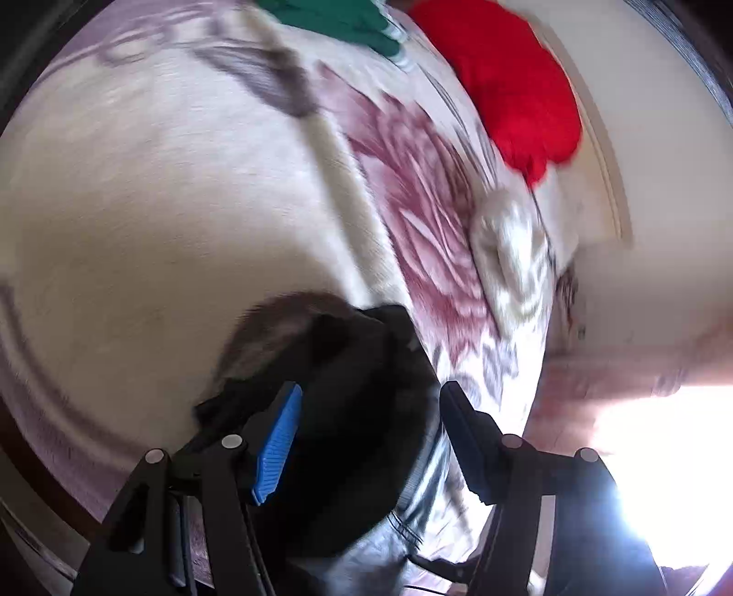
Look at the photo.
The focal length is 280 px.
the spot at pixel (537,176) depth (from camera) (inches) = 34.7
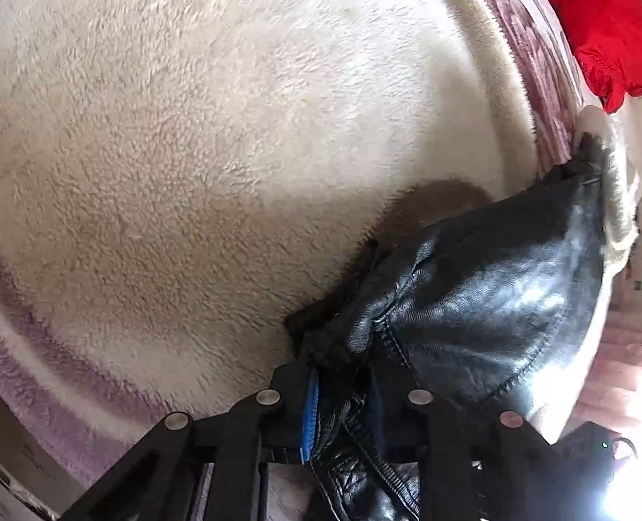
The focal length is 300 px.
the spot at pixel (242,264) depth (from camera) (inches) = 4.8
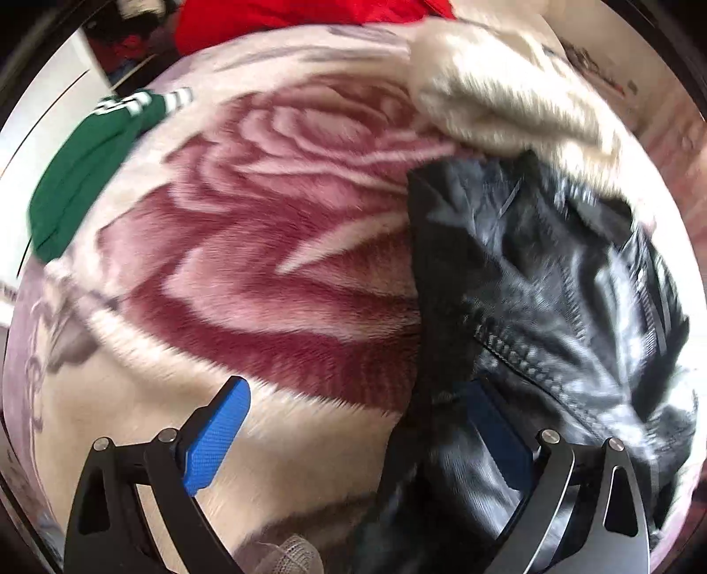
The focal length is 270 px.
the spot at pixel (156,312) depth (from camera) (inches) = 5.7
